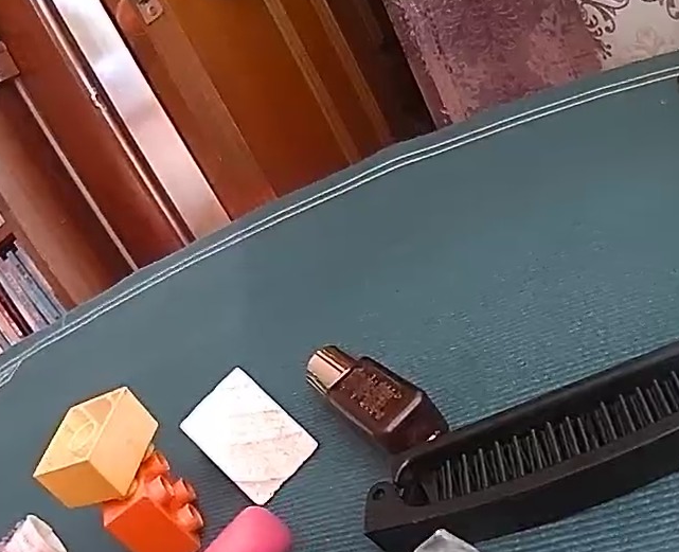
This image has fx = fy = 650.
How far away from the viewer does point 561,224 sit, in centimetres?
26.3 centimetres

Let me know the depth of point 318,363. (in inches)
8.7 inches

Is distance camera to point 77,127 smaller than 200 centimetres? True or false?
True

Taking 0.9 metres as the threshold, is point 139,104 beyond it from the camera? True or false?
True

